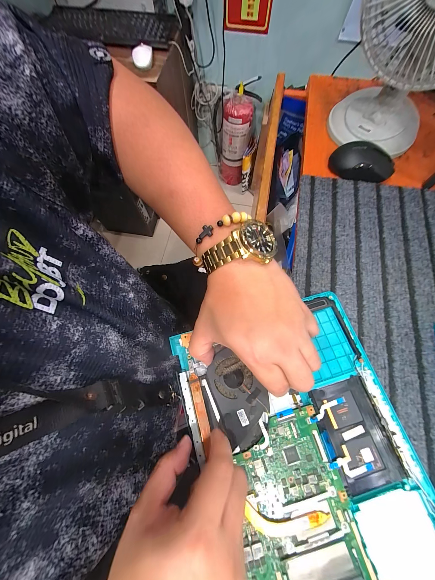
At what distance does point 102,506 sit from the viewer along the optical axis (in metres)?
0.208

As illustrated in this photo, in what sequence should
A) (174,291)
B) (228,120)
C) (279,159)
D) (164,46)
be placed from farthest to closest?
1. (228,120)
2. (164,46)
3. (279,159)
4. (174,291)

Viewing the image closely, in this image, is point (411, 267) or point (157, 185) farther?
point (411, 267)

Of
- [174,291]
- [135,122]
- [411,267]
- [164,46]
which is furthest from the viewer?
[164,46]

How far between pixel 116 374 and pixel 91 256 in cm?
12.2

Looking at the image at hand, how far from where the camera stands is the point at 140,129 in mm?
206

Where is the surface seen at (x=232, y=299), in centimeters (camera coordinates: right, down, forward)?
(1.3, 0.9, 19.3)

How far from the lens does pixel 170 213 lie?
0.213 meters

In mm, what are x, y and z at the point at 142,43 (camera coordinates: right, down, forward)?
(-275, -905, 777)

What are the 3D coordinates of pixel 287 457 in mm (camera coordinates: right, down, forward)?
(76, 181, 228)

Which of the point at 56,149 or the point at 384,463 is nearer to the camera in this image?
the point at 56,149

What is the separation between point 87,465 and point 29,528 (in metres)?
0.047

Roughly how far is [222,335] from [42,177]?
206 millimetres

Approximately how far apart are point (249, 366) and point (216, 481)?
0.294ft

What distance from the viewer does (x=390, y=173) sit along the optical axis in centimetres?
35.5

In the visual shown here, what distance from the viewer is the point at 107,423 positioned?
218 millimetres

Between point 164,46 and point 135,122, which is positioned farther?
point 164,46

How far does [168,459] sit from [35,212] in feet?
0.781

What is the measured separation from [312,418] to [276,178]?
18.66 inches

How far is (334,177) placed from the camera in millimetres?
362

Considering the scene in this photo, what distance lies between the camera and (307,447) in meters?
0.231

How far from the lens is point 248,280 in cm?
19.2

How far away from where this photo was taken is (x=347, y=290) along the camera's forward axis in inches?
11.78
